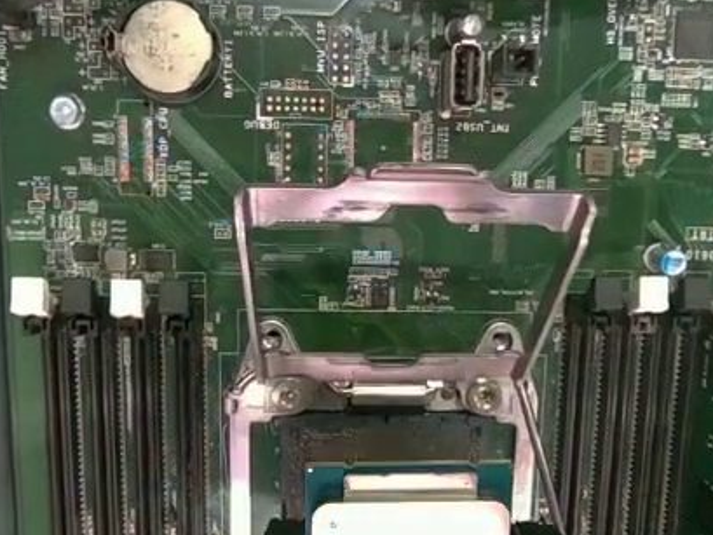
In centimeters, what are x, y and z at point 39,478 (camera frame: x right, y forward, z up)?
(-7.8, 16.8, -5.2)

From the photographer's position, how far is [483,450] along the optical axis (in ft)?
0.553

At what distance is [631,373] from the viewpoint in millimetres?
169

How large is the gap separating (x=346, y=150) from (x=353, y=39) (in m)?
0.026

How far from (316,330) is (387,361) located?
1.9 cm

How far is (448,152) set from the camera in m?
0.164

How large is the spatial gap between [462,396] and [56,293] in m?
0.096

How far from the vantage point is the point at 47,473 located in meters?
0.168

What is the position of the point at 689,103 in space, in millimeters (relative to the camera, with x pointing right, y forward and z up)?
(81, 165, 40)

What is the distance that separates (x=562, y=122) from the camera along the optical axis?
0.540 feet

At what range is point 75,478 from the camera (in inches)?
6.61

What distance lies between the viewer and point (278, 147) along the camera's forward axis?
0.532 ft

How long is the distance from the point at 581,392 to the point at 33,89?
14.9cm

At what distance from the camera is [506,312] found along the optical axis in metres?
0.169

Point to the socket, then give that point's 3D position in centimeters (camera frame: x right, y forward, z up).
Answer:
[398, 450], at (1.0, 15.9, -4.3)
